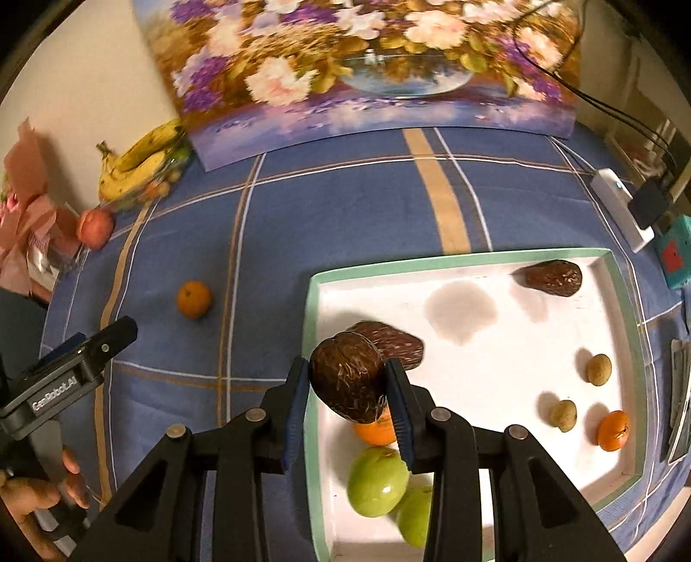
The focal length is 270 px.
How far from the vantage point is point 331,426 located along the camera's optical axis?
175mm

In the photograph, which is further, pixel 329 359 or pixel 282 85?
pixel 282 85

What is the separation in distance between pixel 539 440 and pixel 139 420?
1.236 feet

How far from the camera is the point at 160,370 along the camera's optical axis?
8.58 inches

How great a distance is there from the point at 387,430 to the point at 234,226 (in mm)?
247

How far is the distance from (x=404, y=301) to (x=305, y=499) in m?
0.173

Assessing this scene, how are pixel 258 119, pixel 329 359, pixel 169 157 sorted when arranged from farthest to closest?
pixel 169 157 → pixel 258 119 → pixel 329 359

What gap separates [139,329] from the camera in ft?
0.798

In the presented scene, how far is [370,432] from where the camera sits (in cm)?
14.5

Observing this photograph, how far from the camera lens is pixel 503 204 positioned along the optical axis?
218 mm

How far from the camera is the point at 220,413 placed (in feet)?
0.634

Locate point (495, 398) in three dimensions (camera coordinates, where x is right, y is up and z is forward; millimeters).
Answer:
(110, -74, 161)

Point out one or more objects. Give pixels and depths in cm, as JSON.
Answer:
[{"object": "blue checked tablecloth", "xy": [336, 207], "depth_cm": 24.9}, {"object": "white tray", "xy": [475, 263], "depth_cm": 18.5}]

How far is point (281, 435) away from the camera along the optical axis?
7.0 centimetres

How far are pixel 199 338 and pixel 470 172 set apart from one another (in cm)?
32.6

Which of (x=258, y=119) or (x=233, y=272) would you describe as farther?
(x=258, y=119)

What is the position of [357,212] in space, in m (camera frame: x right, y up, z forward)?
(0.013, 0.080, 0.241)

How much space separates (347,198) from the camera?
25.1cm
